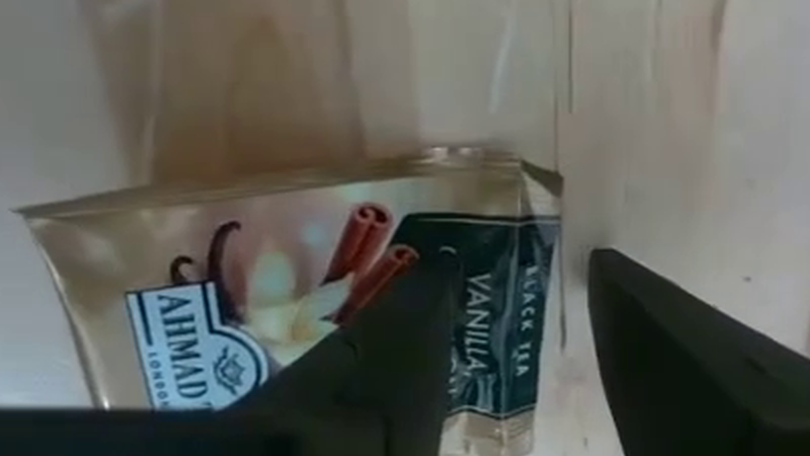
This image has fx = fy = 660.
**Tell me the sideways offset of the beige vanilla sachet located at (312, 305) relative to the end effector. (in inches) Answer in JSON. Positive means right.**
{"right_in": -1.1}

